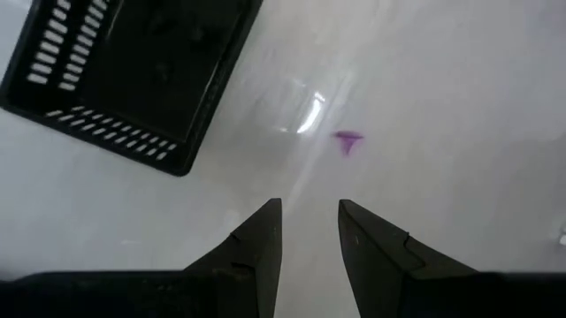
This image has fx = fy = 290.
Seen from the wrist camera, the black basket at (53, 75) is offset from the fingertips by 16.1 centimeters to the left.
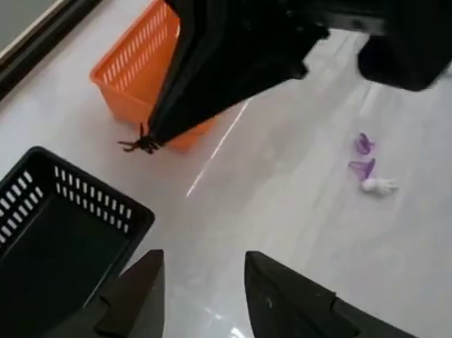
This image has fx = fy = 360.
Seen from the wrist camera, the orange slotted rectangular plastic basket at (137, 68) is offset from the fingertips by 4.9 centimeters to the left.
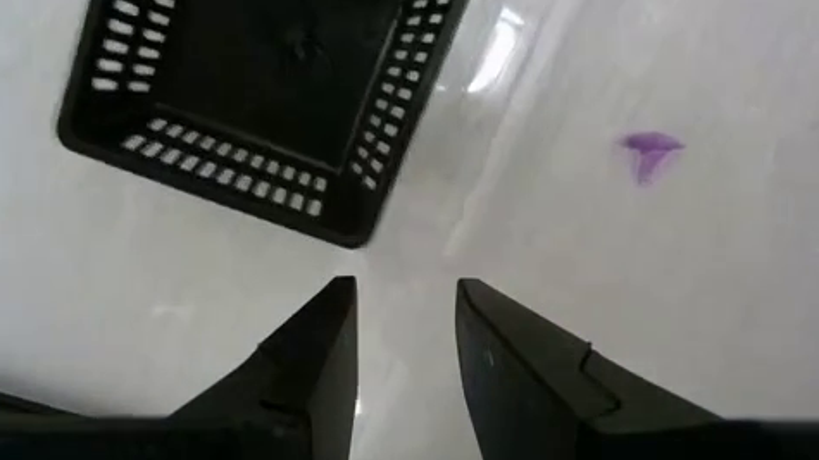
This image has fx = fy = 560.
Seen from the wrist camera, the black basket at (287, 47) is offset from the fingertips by 4.0 centimeters to the left.
